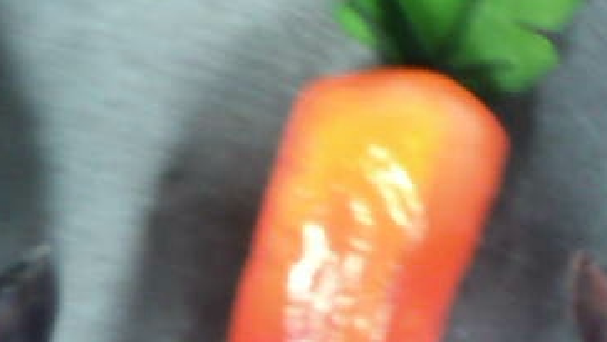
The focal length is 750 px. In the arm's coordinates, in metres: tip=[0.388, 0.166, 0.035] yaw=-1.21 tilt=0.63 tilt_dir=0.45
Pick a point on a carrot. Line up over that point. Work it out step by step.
Carrot: at (354, 265)
Going straight down, the gripper lands at: (317, 274)
Offset right in the image ≈ 0.007 m
Offset up in the image ≈ 0.001 m
Image right, in the arm's axes = (cos(yaw), sin(yaw)) = (cos(-1.21), sin(-1.21)) = (0.353, -0.936)
Image up, in the arm's axes = (-sin(yaw), cos(yaw)) = (0.936, 0.353)
Move = offset right * image right + offset up * image up = 0.007 * (0.353, -0.936) + 0.001 * (0.936, 0.353) = (0.003, -0.006) m
New position = tip + move = (0.388, 0.166) + (0.003, -0.006) = (0.391, 0.160) m
Distance to move = sqrt(0.003^2 + (-0.006)^2) = 0.007 m
Lined up to begin with (within 0.02 m)? 0.007 < 0.02, so yes
